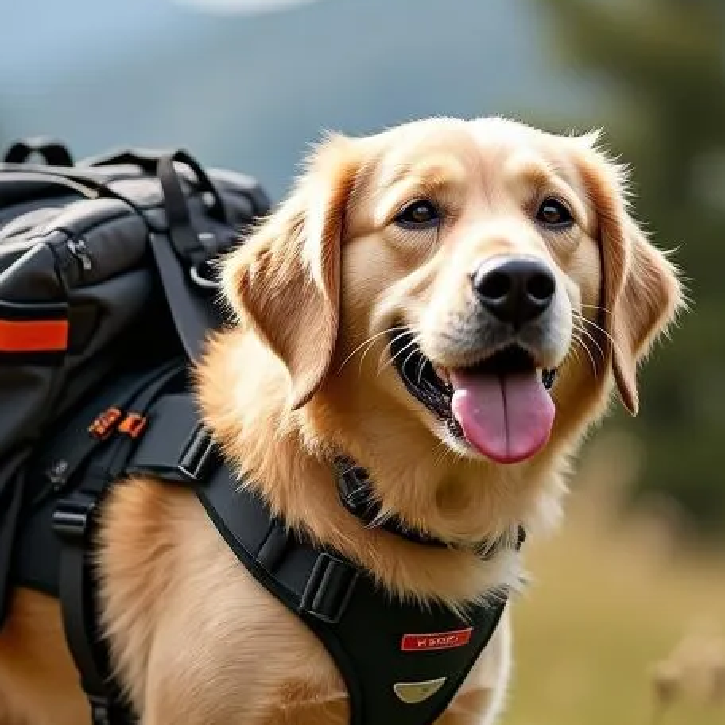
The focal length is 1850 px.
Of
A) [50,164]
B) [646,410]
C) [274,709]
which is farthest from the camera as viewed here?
[646,410]

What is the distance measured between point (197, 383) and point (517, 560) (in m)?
0.72

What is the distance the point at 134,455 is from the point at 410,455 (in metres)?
0.60

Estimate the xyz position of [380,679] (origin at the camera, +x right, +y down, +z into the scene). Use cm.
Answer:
(3, 57, 334)

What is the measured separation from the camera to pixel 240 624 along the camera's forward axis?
3.33 meters

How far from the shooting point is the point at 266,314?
11.3 ft

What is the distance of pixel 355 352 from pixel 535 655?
267 inches

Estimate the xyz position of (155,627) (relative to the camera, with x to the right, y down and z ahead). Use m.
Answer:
(-0.40, 0.51, 3.50)

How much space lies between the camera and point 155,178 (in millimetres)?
4232

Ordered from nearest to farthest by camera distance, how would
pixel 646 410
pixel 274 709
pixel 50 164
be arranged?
pixel 274 709, pixel 50 164, pixel 646 410

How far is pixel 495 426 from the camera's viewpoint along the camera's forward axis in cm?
322

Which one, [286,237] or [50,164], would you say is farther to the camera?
[50,164]

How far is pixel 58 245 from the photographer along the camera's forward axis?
3.74 meters

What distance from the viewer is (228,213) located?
416 cm

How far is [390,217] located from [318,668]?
84 cm

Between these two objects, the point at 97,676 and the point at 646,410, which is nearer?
the point at 97,676

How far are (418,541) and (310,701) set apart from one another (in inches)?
13.9

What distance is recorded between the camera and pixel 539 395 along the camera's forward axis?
3.28m

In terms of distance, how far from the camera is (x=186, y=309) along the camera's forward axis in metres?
3.87

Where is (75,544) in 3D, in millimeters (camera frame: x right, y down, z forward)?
(-565, 358, 3614)

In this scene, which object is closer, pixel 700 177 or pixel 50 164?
pixel 50 164

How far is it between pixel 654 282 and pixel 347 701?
3.39 ft

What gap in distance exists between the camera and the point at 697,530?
27.8m
